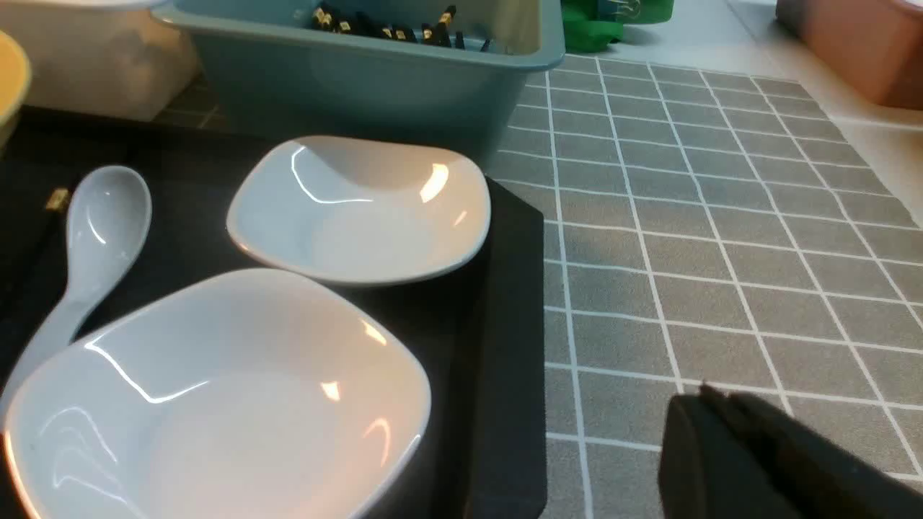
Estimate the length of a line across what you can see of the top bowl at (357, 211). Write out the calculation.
Physical span ≈ 12.5 cm
Edge pixels: (234, 199), (487, 227)
Apparent span = sqrt((487 - 234)^2 + (227 - 199)^2) = 255 px
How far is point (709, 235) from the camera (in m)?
0.413
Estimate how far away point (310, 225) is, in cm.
35.2
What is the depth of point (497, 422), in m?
0.244
